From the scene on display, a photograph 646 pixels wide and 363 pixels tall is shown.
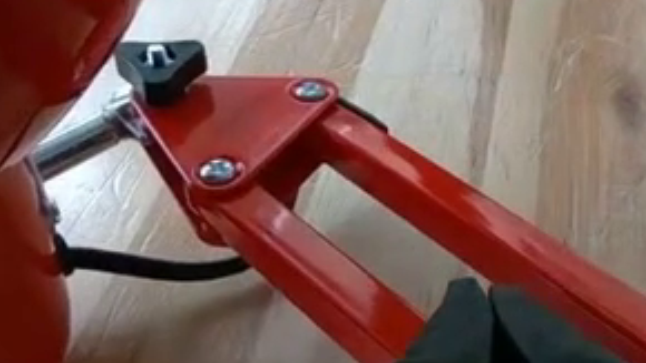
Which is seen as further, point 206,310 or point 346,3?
point 346,3

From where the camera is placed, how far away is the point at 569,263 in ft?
0.377

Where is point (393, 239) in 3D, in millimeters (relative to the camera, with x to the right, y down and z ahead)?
(16, 13, 163)

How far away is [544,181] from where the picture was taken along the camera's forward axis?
0.161 m

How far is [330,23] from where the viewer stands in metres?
0.225

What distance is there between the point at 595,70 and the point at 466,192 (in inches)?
2.98

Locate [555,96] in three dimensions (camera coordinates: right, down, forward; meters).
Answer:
(0.060, -0.022, 0.179)

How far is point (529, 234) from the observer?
121mm

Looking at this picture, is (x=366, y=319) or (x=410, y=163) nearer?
(x=366, y=319)

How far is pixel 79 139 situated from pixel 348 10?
0.101 meters

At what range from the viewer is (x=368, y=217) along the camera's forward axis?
17.0 cm

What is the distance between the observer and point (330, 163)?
148 mm

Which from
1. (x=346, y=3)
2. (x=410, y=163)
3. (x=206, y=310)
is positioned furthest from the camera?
(x=346, y=3)

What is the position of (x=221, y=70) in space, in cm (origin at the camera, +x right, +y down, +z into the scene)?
(-2.9, -3.3, 22.1)

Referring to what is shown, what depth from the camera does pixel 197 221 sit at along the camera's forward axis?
142mm

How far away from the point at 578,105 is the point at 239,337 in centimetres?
9.8

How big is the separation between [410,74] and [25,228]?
0.107 m

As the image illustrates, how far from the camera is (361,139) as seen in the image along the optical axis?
144 millimetres

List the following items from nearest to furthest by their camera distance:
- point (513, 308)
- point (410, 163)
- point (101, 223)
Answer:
1. point (513, 308)
2. point (410, 163)
3. point (101, 223)

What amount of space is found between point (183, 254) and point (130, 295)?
0.047 ft

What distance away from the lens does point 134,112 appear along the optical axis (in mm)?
156

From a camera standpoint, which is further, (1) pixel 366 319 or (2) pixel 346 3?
(2) pixel 346 3
